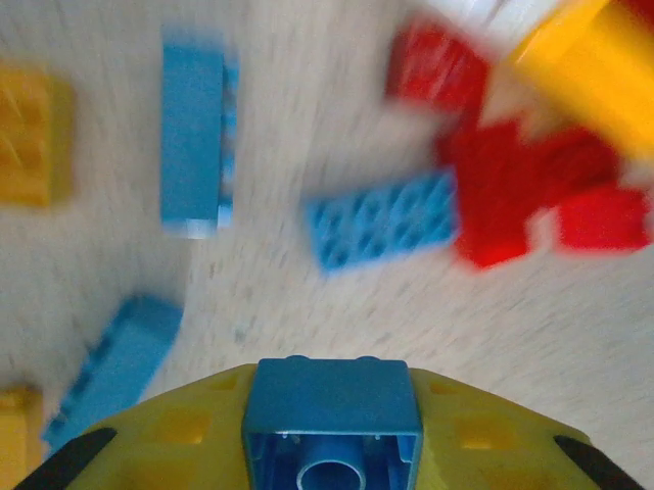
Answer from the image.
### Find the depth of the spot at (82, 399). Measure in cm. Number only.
14.4

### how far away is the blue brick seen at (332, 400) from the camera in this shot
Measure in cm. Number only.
7.3

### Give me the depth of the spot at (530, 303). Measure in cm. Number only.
21.9

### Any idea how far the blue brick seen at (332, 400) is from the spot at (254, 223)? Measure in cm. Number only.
11.5

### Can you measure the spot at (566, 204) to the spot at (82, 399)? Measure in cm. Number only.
23.0

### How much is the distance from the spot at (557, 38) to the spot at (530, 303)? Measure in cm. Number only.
13.4

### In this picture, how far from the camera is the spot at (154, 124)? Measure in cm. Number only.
15.8

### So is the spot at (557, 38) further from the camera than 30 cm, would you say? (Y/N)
N.

